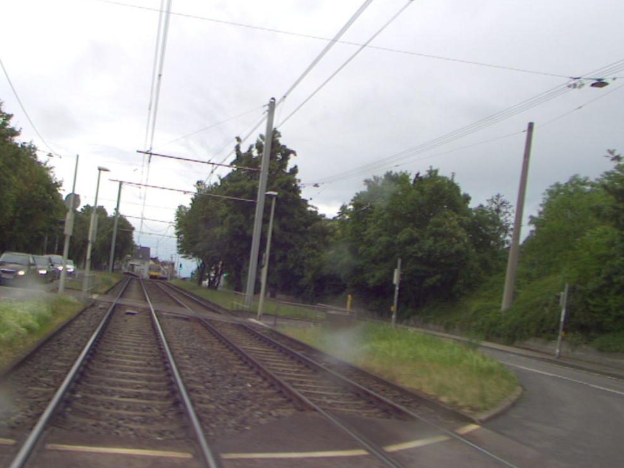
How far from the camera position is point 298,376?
12444 millimetres

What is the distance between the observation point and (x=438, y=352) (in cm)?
1701

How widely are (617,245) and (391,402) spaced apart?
26.2 m

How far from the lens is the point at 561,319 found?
33048 millimetres

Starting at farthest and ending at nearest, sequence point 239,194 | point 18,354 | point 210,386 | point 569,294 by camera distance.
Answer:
point 239,194, point 569,294, point 210,386, point 18,354

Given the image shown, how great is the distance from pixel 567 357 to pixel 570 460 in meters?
27.1

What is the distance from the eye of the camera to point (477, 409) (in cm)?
955

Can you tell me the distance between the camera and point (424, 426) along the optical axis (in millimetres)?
8048

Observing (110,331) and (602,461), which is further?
(110,331)

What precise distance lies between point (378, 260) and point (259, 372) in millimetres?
41122

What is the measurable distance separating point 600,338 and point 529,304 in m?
5.18

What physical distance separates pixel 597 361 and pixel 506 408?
22.6 metres

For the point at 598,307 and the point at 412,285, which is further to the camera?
the point at 412,285

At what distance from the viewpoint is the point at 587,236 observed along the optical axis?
39240 millimetres

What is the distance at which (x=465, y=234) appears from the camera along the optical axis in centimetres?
4379

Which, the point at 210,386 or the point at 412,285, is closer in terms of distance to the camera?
the point at 210,386

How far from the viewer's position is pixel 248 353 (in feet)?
49.7

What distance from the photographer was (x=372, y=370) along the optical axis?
518 inches

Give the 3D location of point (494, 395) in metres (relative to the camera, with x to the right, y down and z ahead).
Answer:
(3.08, 2.68, 11.11)

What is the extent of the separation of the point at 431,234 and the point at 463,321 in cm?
649

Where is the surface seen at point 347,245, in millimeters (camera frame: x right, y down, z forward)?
(2833, 937, 53637)

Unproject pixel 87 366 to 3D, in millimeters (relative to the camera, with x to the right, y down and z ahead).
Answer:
(-3549, 2001, 9452)

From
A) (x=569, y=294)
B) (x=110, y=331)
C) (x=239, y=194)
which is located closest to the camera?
(x=110, y=331)
